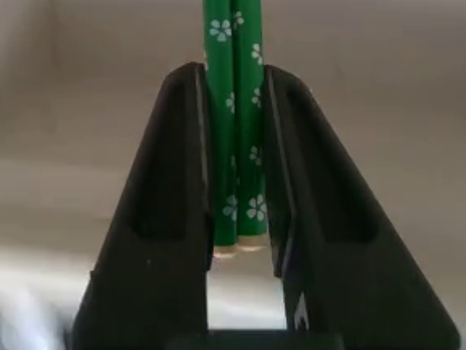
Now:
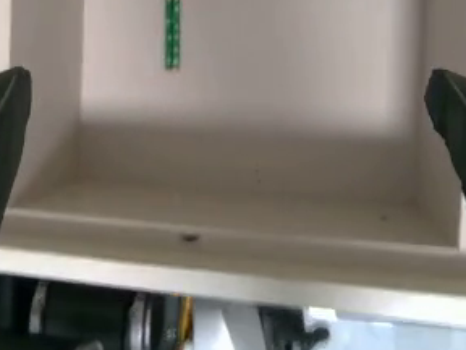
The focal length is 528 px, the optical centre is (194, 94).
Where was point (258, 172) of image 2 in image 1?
[342, 58]
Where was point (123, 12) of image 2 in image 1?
out of view
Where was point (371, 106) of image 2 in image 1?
out of view
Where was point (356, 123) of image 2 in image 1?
out of view
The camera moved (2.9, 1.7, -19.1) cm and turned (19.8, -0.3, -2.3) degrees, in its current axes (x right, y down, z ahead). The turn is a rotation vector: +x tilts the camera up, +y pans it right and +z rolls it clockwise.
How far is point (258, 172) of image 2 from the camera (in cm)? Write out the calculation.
Match in image 1: (342, 58)
Lens distortion: small
Without the rotation = (342, 58) rotated by (-19.8, 0.3, 2.3) degrees = (349, 251)
Parallax in x = 349 - 258 = 91 px
Pixels from centre = 349 - 194 = 155 px
Depth = (focal length * move right - pixels from centre * move ahead) / parallax = (528 * 2.9 - 155 * (-19.1)) / 91 = (1531.2 - (-2960.5)) / 91 = 4491.7 / 91 = 49.4 cm
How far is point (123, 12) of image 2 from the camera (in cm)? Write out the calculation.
Match in image 1: out of view, so can't triangulate
Estimated depth ~ 50.0 cm
